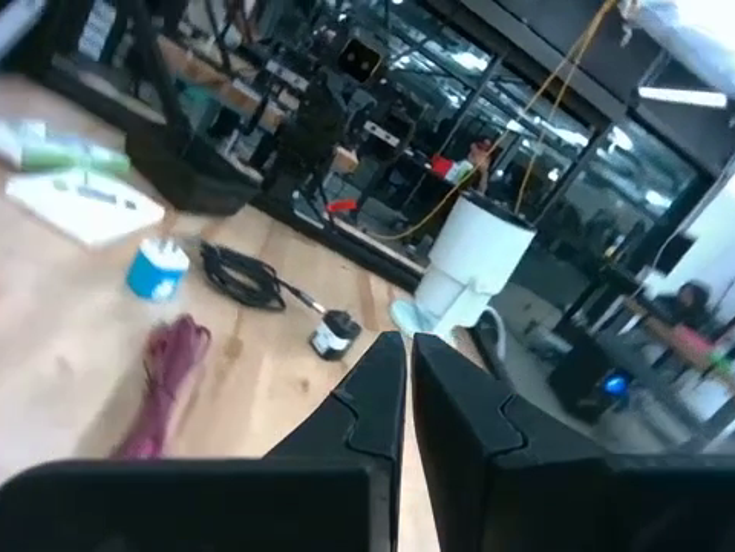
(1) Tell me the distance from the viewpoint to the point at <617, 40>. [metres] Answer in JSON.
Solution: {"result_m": 4.457}
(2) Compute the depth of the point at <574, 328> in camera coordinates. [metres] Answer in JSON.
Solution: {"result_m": 4.025}
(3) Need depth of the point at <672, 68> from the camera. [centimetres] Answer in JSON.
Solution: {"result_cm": 444.7}
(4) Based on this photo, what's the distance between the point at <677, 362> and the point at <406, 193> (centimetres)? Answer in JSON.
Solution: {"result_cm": 243.2}
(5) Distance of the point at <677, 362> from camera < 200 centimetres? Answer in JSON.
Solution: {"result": false}
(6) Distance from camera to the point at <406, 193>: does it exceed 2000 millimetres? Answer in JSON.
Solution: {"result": true}
